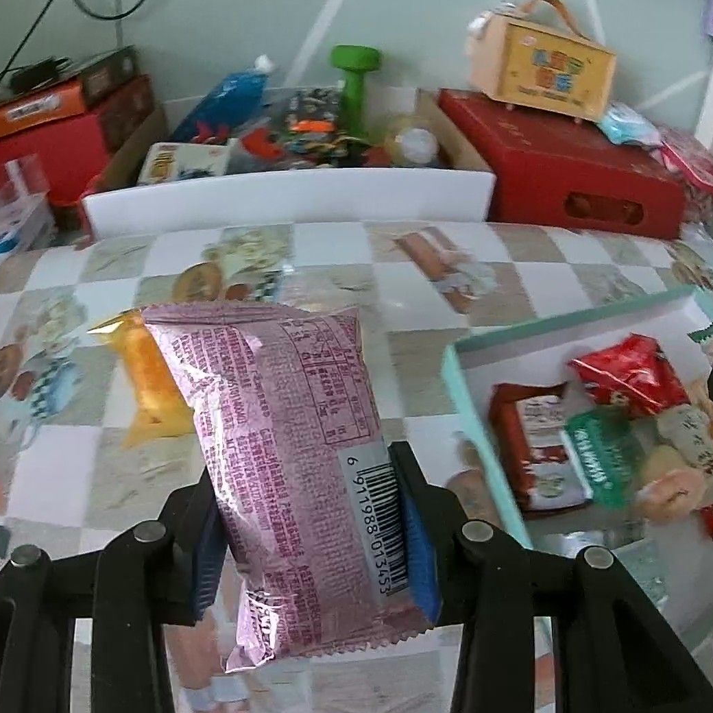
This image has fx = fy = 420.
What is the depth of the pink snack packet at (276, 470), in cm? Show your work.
True span ≈ 3.9 cm
Edges: (214, 486), (385, 445)
Apparent span = √((385 - 214)² + (486 - 445)²) = 176 px
Depth = focal length × true span / apparent span = 420 × 3.9 / 176 = 9.3 cm
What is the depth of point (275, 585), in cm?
8.0
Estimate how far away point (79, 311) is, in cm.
30.0
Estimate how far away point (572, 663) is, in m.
0.046
